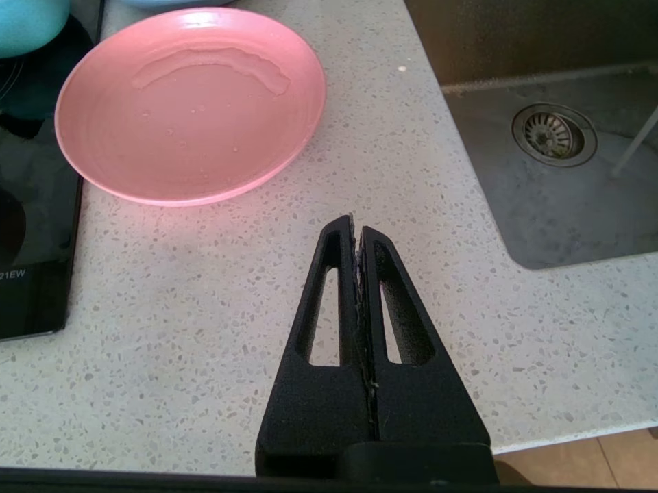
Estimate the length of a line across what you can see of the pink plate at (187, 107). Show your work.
Real size ~ 19.8 cm
Endpoints: (55, 124), (325, 90)
Size in pixels = sqrt((325 - 55)**2 + (124 - 90)**2) = 272 px
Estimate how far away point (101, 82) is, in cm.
36.2
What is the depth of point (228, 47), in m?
0.390
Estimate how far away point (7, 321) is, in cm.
27.9
